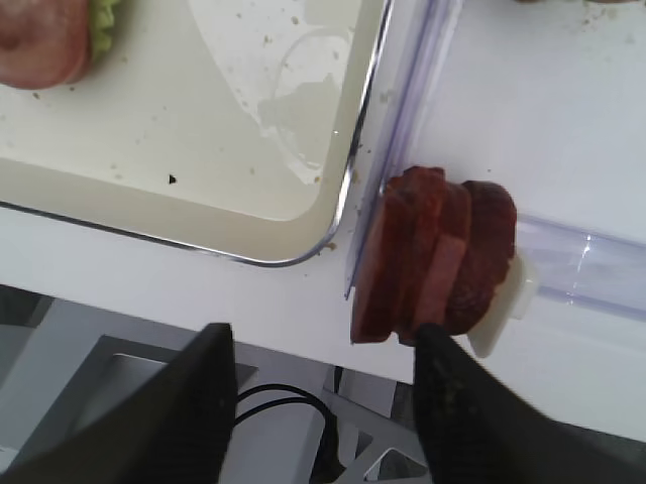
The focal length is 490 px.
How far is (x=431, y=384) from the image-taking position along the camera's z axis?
10.3cm

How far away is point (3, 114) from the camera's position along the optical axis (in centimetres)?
21.2

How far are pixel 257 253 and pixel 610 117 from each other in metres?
0.148

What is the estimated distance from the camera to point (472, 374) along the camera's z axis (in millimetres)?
92

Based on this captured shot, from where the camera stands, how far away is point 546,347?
0.776ft

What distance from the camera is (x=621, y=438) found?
27.0 centimetres

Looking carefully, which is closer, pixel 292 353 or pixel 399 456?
pixel 292 353

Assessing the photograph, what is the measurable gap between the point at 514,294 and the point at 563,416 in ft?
0.432

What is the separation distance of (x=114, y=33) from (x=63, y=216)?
7.6 centimetres

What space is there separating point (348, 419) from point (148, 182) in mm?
289

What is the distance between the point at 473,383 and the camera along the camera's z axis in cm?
8.9

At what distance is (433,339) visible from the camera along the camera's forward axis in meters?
0.108

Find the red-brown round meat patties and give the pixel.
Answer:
(434, 258)

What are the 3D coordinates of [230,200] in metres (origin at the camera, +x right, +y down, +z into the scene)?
(-0.042, -0.012, 0.219)

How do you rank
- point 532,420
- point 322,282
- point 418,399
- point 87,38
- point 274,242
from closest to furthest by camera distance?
point 532,420
point 418,399
point 87,38
point 274,242
point 322,282

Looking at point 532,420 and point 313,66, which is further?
point 313,66

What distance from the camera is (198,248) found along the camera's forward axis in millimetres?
202

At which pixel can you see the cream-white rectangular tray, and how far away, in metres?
(201, 217), 0.216 metres

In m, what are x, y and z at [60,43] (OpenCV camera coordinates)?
(-0.092, -0.063, 0.172)
